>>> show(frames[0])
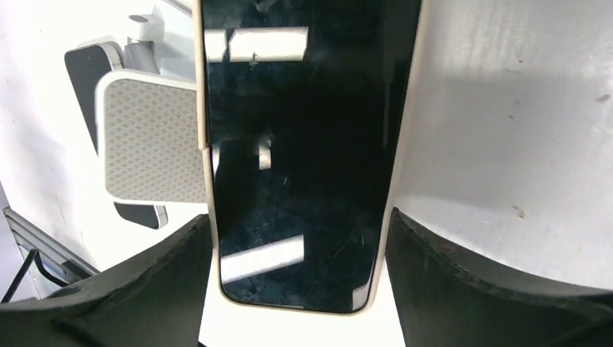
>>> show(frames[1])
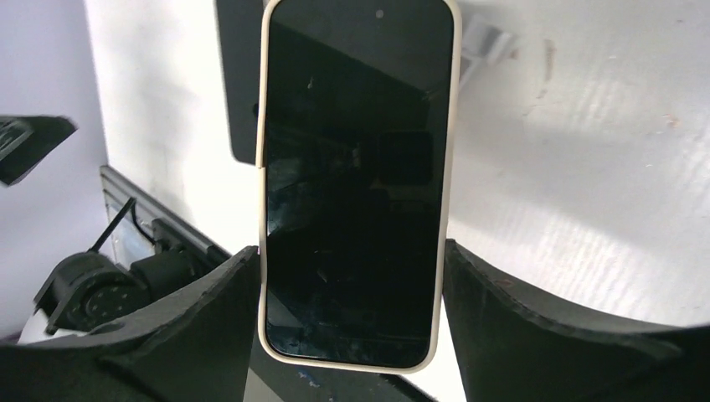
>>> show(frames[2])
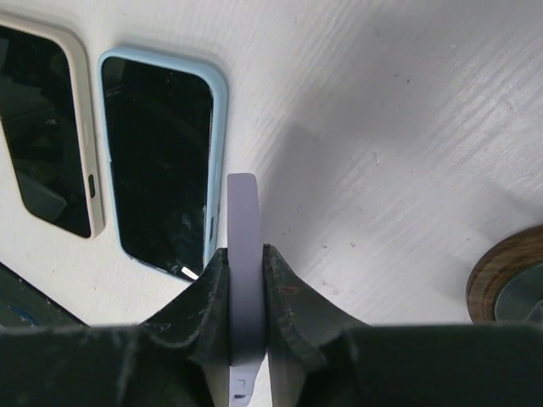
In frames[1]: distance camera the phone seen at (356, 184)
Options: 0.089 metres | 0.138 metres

0.138 metres

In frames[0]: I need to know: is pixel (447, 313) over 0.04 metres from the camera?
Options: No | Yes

Yes

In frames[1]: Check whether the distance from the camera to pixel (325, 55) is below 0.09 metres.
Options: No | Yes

No

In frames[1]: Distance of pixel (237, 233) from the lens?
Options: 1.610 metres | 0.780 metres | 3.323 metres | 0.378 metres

0.378 metres

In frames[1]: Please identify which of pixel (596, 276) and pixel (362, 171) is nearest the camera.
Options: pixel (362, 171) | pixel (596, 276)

pixel (362, 171)

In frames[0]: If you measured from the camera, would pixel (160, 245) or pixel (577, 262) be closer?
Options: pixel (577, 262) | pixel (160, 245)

pixel (160, 245)

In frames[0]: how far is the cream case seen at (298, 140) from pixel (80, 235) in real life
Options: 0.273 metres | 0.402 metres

0.402 metres

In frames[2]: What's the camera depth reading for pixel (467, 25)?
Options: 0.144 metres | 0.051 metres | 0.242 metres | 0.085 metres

0.144 metres

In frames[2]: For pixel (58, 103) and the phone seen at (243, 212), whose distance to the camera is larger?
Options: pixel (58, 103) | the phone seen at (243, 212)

pixel (58, 103)

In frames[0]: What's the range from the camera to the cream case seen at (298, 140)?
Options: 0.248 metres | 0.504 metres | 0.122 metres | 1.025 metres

0.122 metres

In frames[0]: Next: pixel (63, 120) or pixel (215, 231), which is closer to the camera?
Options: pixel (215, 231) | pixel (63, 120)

pixel (215, 231)

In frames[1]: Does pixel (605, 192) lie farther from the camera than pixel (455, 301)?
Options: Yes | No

Yes

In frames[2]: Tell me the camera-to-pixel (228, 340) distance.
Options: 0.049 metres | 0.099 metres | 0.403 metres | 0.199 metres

0.099 metres

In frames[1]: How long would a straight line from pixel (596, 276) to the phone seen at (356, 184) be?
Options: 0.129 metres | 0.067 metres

0.129 metres

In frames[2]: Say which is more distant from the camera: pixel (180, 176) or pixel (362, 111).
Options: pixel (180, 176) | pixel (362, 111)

pixel (180, 176)

